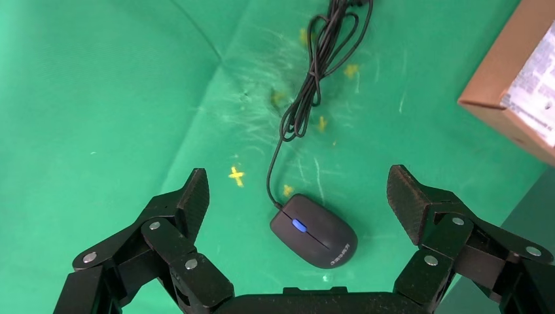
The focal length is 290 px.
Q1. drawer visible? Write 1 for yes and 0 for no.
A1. 0

